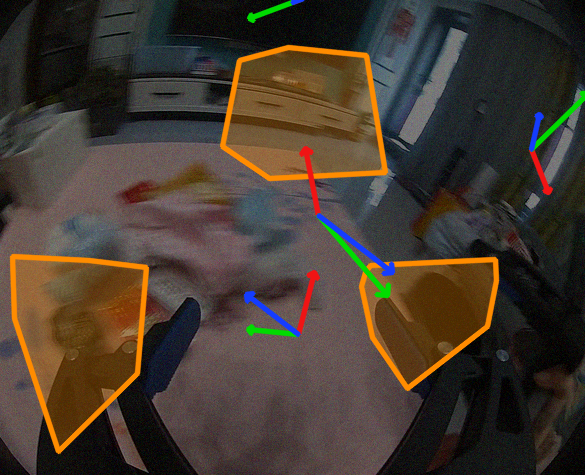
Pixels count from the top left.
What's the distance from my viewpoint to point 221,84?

It's roughly 4.7 feet from the lens.

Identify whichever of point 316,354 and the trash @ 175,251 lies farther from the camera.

Point 316,354 is further.

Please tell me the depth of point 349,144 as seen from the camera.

About 7.3 feet from the camera.

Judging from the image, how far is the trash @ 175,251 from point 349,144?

About 7.7 feet, straight-line.

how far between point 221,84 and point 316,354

The distance is about 6.2 feet.

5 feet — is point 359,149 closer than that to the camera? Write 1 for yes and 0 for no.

0

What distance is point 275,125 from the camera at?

About 6.2 feet from the camera.

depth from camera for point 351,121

Close to 6.9 feet.

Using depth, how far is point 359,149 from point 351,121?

Somewhere around 1.0 feet.

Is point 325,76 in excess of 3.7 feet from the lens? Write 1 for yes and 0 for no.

1

